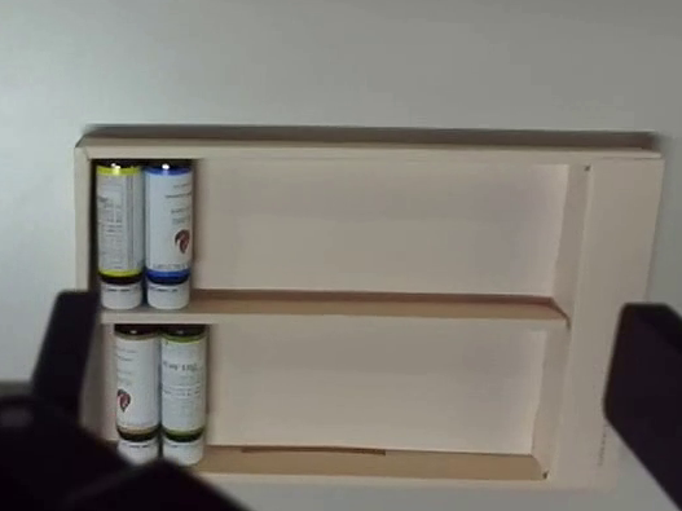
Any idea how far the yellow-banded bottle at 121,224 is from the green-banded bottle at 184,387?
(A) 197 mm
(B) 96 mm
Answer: B
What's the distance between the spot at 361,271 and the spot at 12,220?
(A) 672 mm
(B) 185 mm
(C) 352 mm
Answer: B
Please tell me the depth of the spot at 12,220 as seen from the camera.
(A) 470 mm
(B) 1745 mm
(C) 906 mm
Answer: A
